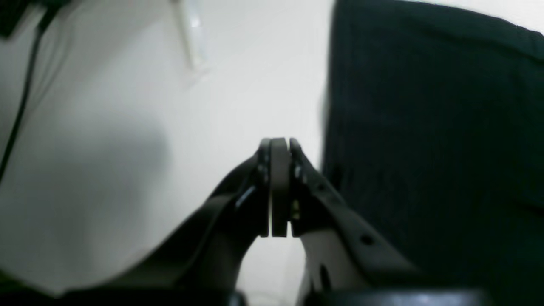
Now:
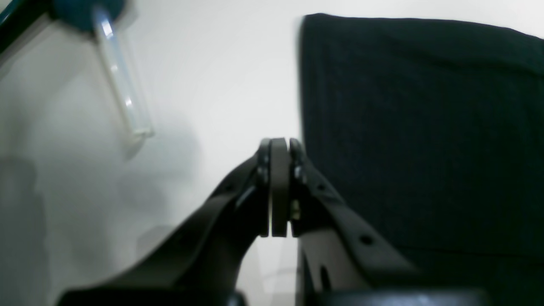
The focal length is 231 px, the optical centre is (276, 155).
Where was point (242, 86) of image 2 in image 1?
[286, 44]
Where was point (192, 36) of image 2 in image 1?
[248, 4]
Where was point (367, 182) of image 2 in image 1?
[380, 123]
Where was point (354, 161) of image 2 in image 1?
[371, 106]
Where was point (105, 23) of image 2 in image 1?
out of view
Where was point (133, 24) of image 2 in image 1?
out of view
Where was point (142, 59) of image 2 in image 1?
[207, 19]
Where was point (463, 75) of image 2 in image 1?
[463, 50]
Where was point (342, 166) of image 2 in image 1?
[361, 109]
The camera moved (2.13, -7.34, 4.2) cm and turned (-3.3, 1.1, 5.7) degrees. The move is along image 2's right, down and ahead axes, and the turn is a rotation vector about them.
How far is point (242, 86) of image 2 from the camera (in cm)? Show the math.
Match in image 1: (286, 44)
Lens distortion: small
Corrected for the turn = (286, 44) rotated by (3.3, -1.1, -5.7) degrees = (270, 27)
Disparity in y = 27 - 86 = -59 px
Pixels from centre = 27 - 155 = -128 px
Depth = (focal length * move down - pixels from centre * move ahead) / disparity = (231 * (-7.34) - (-128) * 4.2) / (-59) = (-1695.54 - (-537.6)) / (-59) = -1157.94 / (-59) = 19.6 cm
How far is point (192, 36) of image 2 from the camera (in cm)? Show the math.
Match in image 1: (248, 4)
Lens distortion: small
Corrected for the turn = (248, 4) rotated by (3.3, -1.1, -5.7) degrees = (226, -12)
Disparity in y = -12 - 36 = -48 px
Pixels from centre = -12 - 155 = -167 px
Depth = (focal length * move down - pixels from centre * move ahead) / disparity = (231 * (-7.34) - (-167) * 4.2) / (-48) = (-1695.54 - (-701.4)) / (-48) = -994.14 / (-48) = 20.7 cm
